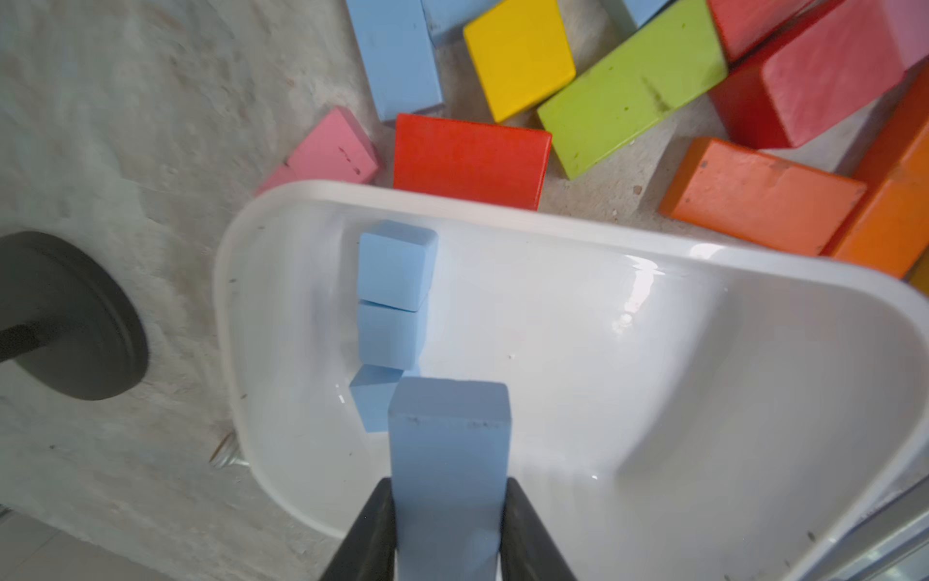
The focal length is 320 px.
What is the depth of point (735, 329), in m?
0.162
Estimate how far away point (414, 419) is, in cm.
7.4
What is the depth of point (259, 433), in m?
0.155
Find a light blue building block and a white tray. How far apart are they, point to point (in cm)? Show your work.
Light blue building block: at (450, 424), depth: about 7.5 cm
White tray: at (717, 378), depth: about 17.2 cm
Difference in the image plane: about 14.3 cm
Depth difference = 17.2 - 7.5 = 9.7 cm
Straight-line distance = sqrt(difference in the image plane^2 + depth difference^2) = sqrt(14.3^2 + 9.7^2) = 17.3 cm
